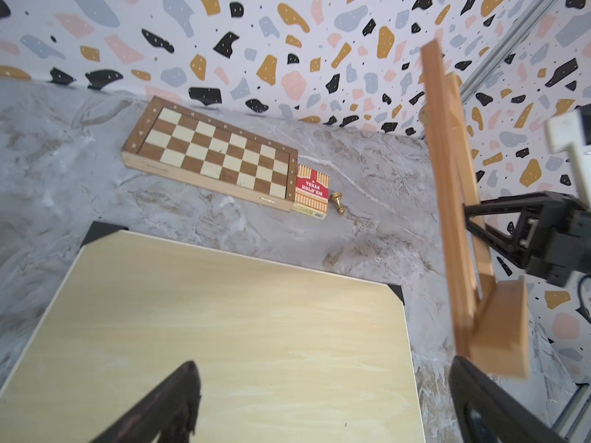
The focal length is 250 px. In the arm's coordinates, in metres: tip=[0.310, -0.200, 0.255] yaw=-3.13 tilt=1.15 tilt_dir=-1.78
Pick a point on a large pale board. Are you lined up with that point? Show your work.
Large pale board: pixel (294, 340)
Where the gripper would land if it went straight down: (230, 404)
Error right in the picture ~ 0.068 m
Error up in the picture ~ 0.068 m
Picture right, in the arm's axes = (cos(yaw), sin(yaw)) = (cos(-3.13), sin(-3.13)) = (-1.000, -0.012)
Picture up, in the arm's axes = (-sin(yaw), cos(yaw)) = (0.012, -1.000)
Move = error right * picture right + error up * picture up = 0.068 * (-1.000, -0.012) + 0.068 * (0.012, -1.000) = (-0.067, -0.069) m
Goal = tip + move = (0.310, -0.200) + (-0.067, -0.069) = (0.243, -0.269) m
Length of the move = sqrt((-0.067)**2 + (-0.069)**2) = 0.096 m
Lined up (within 0.02 m)? 0.096 >= 0.02, so no
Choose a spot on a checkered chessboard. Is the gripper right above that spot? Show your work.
Checkered chessboard: pixel (186, 143)
Where the gripper would land if it went straight down: (230, 404)
Error right in the picture ~ -0.135 m
Error up in the picture ~ 0.303 m
Picture right, in the arm's axes = (cos(yaw), sin(yaw)) = (cos(-3.13), sin(-3.13)) = (-1.000, -0.012)
Picture up, in the arm's axes = (-sin(yaw), cos(yaw)) = (0.012, -1.000)
Move = error right * picture right + error up * picture up = -0.135 * (-1.000, -0.012) + 0.303 * (0.012, -1.000) = (0.139, -0.301) m
Goal = tip + move = (0.310, -0.200) + (0.139, -0.301) = (0.449, -0.501) m
Length of the move = sqrt(0.139**2 + (-0.301)**2) = 0.332 m
Lined up (within 0.02 m)? 0.332 >= 0.02, so no
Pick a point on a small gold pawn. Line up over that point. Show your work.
Small gold pawn: pixel (336, 195)
Where the gripper would land if it went straight down: (230, 404)
Error right in the picture ~ 0.126 m
Error up in the picture ~ 0.317 m
Picture right, in the arm's axes = (cos(yaw), sin(yaw)) = (cos(-3.13), sin(-3.13)) = (-1.000, -0.012)
Picture up, in the arm's axes = (-sin(yaw), cos(yaw)) = (0.012, -1.000)
Move = error right * picture right + error up * picture up = 0.126 * (-1.000, -0.012) + 0.317 * (0.012, -1.000) = (-0.122, -0.319) m
Goal = tip + move = (0.310, -0.200) + (-0.122, -0.319) = (0.188, -0.519) m
Length of the move = sqrt((-0.122)**2 + (-0.319)**2) = 0.342 m
Lined up to begin with (within 0.02 m)? 0.342 >= 0.02, so no
